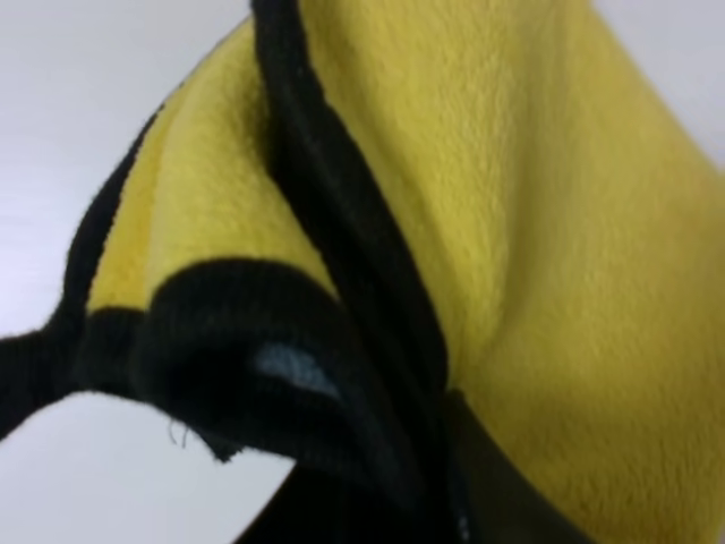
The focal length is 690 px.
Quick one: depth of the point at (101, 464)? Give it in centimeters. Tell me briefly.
The camera is separated from the point at (101, 464) by 20.4 cm.

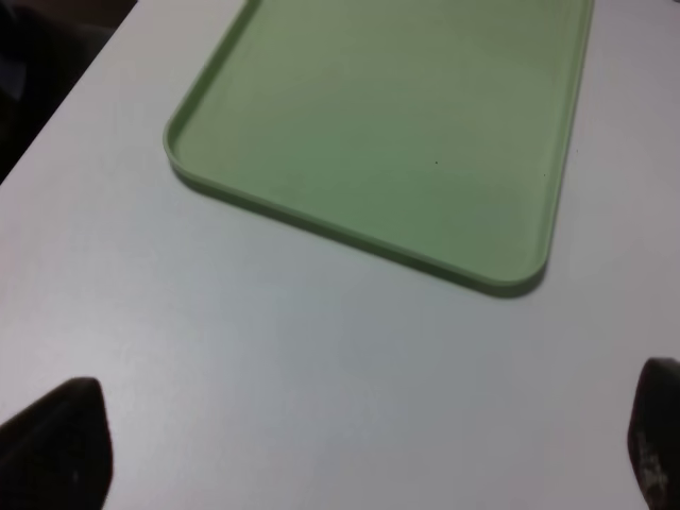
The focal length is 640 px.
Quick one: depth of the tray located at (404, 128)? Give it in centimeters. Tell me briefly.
The camera is separated from the tray located at (404, 128) by 45.9 cm.

